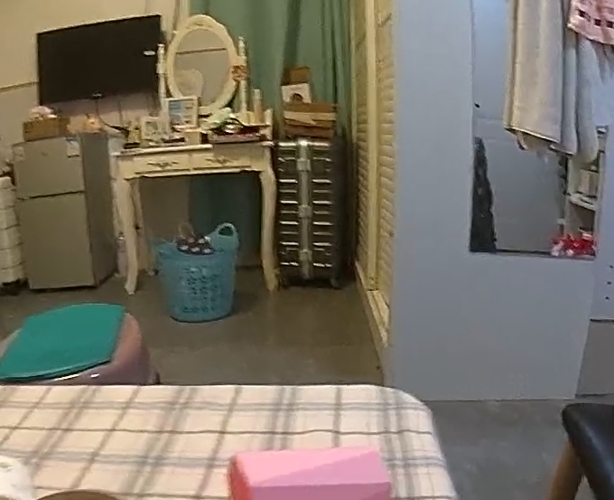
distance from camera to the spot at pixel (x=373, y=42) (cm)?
209.2 centimetres
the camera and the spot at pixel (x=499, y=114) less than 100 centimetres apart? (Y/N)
N
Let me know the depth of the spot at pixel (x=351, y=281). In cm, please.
277.2 centimetres
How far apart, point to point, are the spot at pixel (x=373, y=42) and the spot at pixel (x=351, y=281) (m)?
1.197 metres
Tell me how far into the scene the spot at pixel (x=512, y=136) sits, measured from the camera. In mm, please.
1428 millimetres
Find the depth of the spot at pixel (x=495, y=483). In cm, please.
118.5 centimetres
